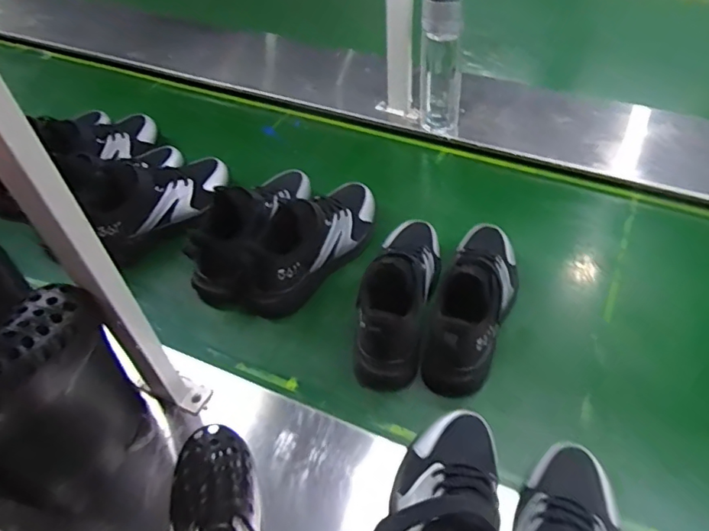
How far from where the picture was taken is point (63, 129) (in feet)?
2.925

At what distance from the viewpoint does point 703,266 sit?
73.4cm

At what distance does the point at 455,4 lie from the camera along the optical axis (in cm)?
81.7

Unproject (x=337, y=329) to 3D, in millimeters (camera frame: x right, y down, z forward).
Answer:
(-23, 88, 721)

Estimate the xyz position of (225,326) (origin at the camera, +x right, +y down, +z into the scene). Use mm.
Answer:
(-173, 84, 721)

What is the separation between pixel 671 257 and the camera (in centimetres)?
75.4

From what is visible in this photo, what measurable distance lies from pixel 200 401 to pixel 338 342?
0.610ft

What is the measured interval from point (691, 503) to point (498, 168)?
601 millimetres

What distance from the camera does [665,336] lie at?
65.2cm

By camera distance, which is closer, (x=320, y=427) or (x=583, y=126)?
(x=320, y=427)

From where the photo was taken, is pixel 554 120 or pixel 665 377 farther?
pixel 554 120

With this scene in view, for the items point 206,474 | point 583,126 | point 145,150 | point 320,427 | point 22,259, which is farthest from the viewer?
point 583,126

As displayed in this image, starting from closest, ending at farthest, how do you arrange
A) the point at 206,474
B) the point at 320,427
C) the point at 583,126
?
the point at 206,474, the point at 320,427, the point at 583,126

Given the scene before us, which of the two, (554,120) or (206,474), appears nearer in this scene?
(206,474)

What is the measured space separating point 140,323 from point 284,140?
0.641 metres

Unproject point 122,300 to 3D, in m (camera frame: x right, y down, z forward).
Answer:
(-0.207, 0.032, 0.484)

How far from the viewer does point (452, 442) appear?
0.494 metres

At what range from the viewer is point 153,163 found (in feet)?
2.934

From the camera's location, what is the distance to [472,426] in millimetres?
505

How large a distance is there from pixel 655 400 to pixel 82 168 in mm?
847

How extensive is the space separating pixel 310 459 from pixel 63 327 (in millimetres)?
268

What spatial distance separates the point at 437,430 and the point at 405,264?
0.198 m

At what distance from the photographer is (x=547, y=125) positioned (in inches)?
42.55
